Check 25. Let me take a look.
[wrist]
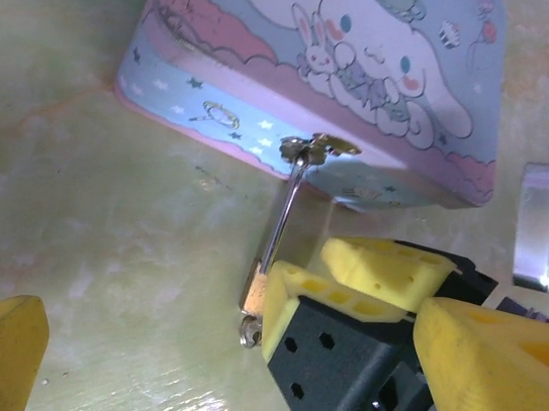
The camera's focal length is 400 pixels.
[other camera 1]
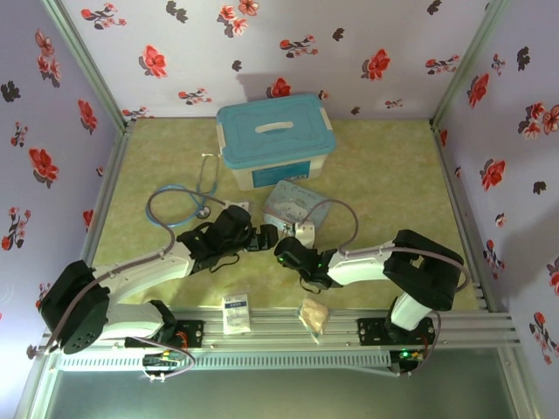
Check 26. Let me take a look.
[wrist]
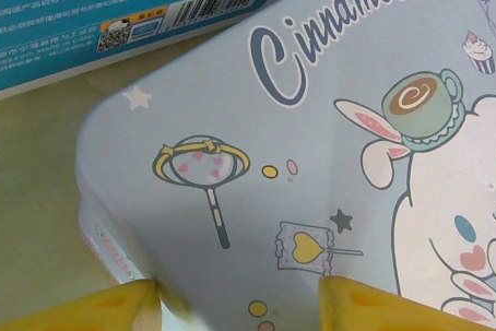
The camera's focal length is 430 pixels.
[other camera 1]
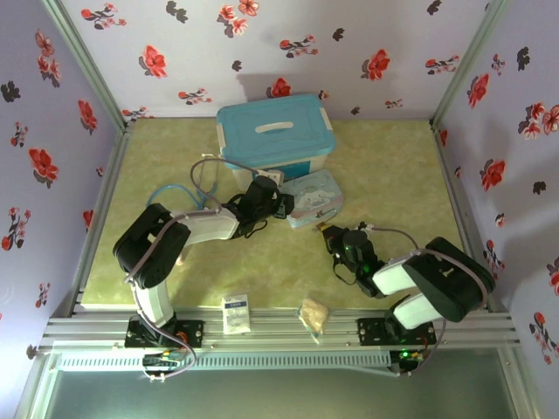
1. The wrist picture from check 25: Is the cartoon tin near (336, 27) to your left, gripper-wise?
no
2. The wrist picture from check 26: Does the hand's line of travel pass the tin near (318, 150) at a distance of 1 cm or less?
no
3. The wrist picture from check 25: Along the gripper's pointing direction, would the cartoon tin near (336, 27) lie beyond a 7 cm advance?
yes
